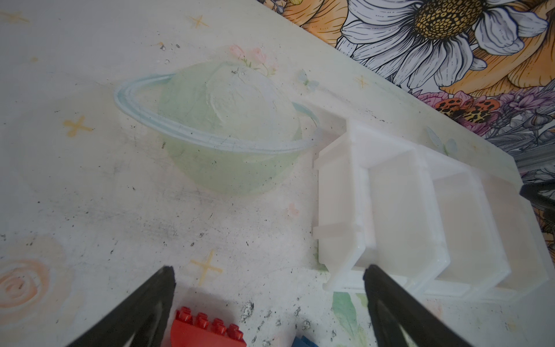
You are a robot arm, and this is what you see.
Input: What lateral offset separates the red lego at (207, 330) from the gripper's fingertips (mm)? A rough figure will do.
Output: 52 millimeters to the left.
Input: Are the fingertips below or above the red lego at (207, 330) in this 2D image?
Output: Above.
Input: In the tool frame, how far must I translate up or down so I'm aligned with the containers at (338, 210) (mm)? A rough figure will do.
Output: 48 millimeters down.
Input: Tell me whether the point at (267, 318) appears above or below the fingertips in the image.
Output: Below.
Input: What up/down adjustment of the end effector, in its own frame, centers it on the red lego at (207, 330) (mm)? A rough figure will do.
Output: 93 millimeters down.
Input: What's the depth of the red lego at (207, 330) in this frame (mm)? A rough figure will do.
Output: 158 millimeters.
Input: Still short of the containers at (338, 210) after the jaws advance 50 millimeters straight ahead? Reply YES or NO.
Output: YES.
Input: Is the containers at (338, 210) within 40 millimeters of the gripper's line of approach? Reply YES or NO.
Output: NO.
